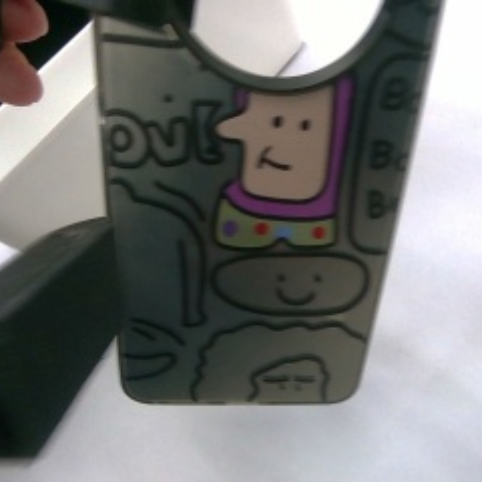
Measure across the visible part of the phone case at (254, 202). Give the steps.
Actual span ≈ 7.6 cm
Edges: (108, 204), (398, 201)
Span in pixels = √((398 - 108)² + (204 - 201)²) = 290 px
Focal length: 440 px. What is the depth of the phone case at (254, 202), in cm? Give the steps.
Depth = focal length · actual span / span in pixels = 440 · 7.6 / 290 = 11.5 cm
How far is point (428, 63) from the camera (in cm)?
10.6
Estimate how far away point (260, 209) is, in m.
0.12
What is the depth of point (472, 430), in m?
0.17
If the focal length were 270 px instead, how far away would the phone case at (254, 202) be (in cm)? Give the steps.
Depth = focal length · actual span / span in pixels = 270 · 7.6 / 290 = 7.1 cm
